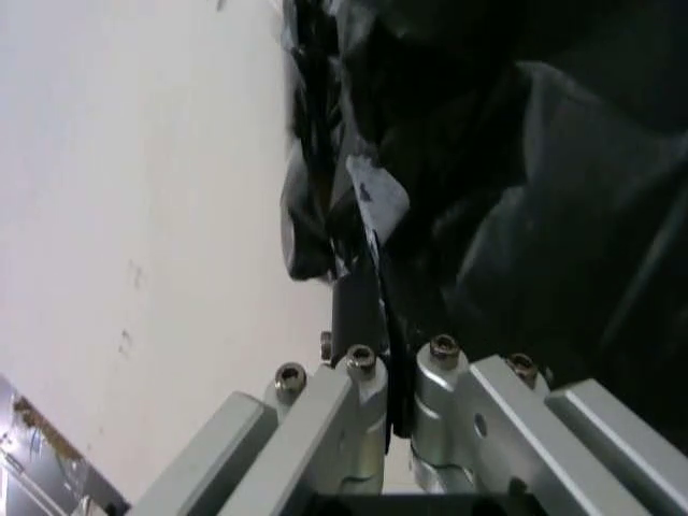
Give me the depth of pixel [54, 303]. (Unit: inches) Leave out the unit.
21.7

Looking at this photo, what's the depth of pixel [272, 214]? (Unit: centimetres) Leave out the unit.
35.2

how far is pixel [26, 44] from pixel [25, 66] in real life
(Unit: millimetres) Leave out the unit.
22

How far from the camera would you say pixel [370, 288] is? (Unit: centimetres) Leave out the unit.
11.9

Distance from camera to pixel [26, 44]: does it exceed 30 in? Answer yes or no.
No

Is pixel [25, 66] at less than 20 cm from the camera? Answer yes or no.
No

